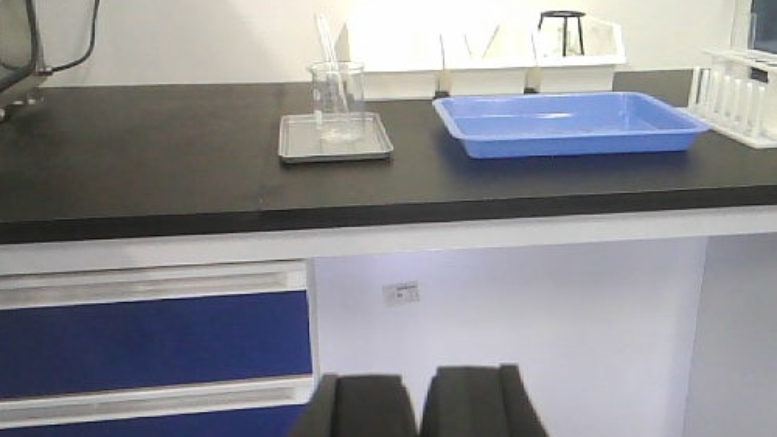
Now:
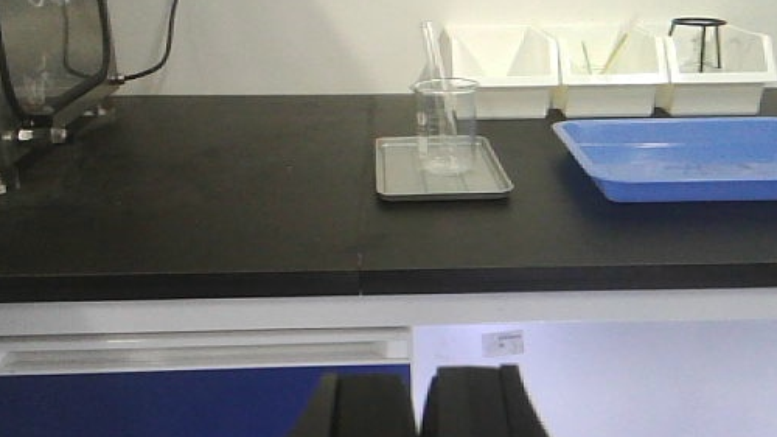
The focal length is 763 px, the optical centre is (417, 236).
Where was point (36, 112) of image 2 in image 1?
out of view
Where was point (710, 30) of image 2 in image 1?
[572, 20]
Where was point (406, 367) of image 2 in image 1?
[302, 293]
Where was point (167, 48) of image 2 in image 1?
[90, 43]
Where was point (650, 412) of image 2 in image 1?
[531, 349]
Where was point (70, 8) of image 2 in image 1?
[0, 7]
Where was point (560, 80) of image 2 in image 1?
[443, 65]
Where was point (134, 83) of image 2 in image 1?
[61, 74]
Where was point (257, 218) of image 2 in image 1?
[175, 177]
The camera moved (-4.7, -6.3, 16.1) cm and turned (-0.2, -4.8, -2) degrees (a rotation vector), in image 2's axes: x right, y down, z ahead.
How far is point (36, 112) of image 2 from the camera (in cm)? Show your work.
Match in image 1: out of view, so can't triangulate
Estimated depth ≈ 85.5 cm
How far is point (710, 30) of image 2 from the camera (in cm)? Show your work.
Match in image 1: (572, 20)
Lens distortion: small
With the camera's turn undone = (572, 20) rotated by (0.2, 4.8, 2) degrees = (648, 19)
Disparity in x = 648 − 710 = -62 px
Pixels from centre = 648 − 417 = 231 px
Depth = (focal length × move right − pixels from centre × move ahead) ÷ disparity = (763 × (-4.7) − 231 × 16.1) ÷ (-62) = (-3586.1 − 3719.1) ÷ (-62) = -7305.2 ÷ (-62) = 117.8 cm
